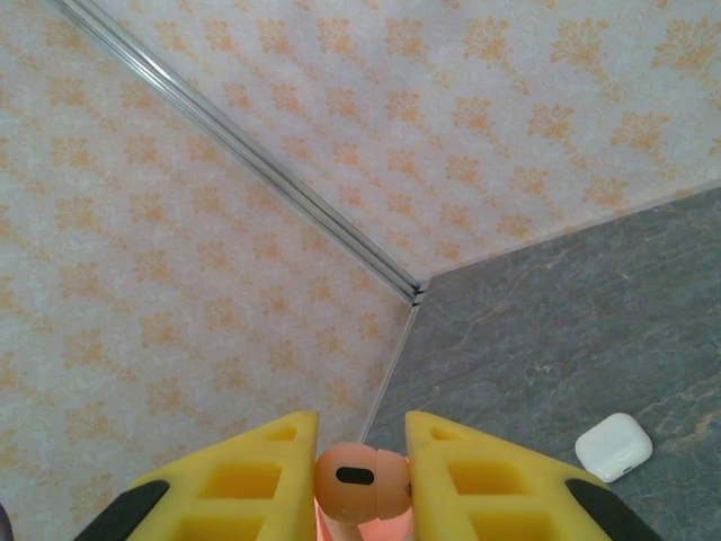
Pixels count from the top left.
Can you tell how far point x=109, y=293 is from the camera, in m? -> The camera is 0.613 m from point x=109, y=293.
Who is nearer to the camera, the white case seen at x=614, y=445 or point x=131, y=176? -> Going with the white case seen at x=614, y=445.
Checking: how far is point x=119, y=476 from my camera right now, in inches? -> I'd estimate 22.4 in.
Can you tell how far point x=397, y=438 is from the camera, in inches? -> 24.6 in.
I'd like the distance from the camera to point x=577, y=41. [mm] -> Approximately 444 mm.
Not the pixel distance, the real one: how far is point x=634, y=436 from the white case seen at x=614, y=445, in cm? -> About 1.8 cm, straight-line.
